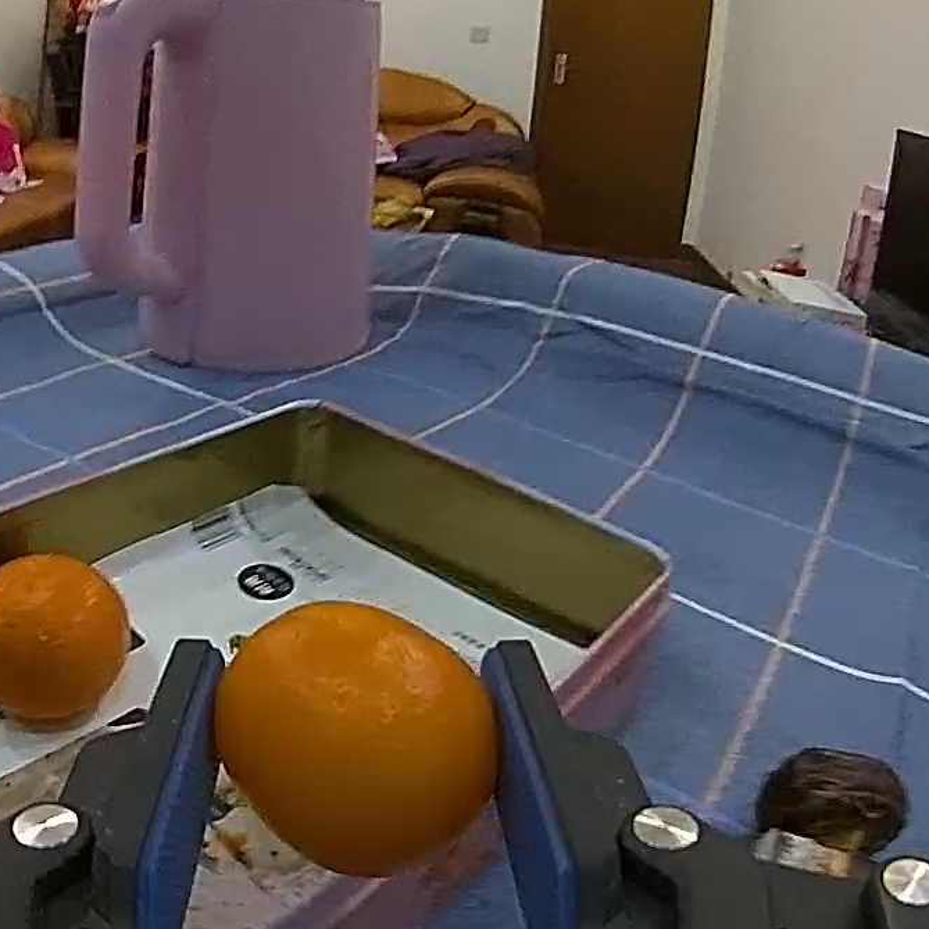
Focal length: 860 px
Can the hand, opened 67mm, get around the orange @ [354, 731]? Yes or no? yes
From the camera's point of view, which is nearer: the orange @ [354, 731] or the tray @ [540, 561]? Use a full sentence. In this photo, of the orange @ [354, 731] and the tray @ [540, 561], the one closer to the camera is the orange.
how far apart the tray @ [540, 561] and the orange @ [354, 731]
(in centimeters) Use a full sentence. The orange @ [354, 731] lies at a distance from the tray @ [540, 561] of about 17.1cm.
